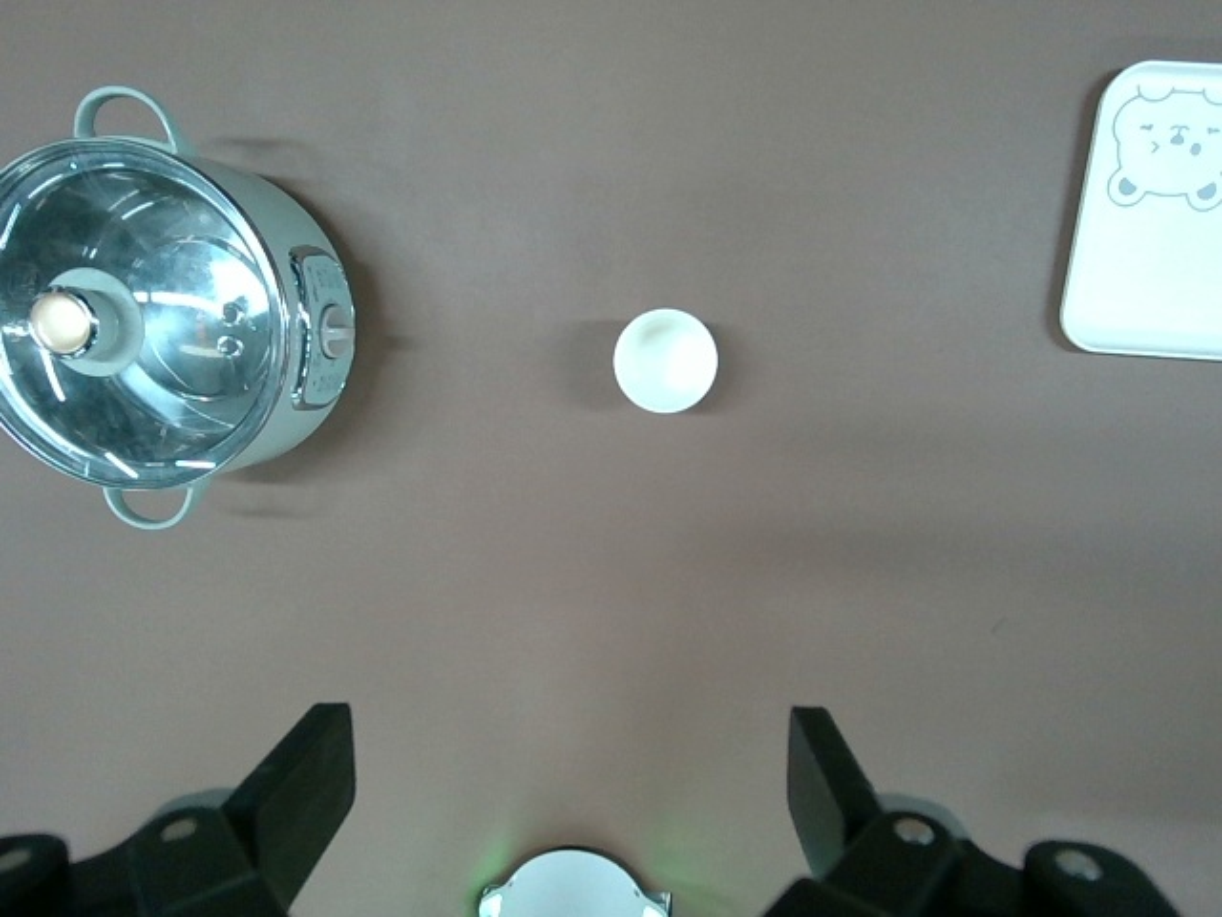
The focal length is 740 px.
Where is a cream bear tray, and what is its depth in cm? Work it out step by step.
Location: (1142, 285)
Edge pixels: (1141, 63), (1141, 354)
Size in pixels = 354 - 63 = 291 px
Actual size ≈ 22.3 cm
Distance = focal length * actual size / size in pixels = 740 * 22.3 / 291 = 56.7 cm
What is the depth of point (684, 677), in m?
0.693
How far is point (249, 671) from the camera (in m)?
0.714
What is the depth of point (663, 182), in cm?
60.7
